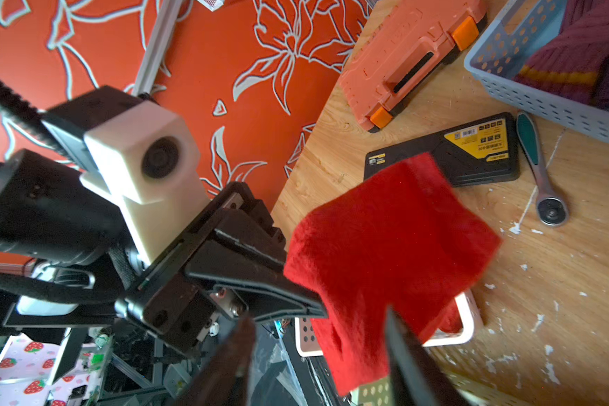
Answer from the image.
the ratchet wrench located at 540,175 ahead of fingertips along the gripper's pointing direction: 211 mm
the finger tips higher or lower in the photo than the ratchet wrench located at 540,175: Lower
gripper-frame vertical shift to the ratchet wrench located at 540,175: Down: 28 mm
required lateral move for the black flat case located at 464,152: Right
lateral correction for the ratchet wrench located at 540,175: Right
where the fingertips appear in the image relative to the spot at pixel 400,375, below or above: Above
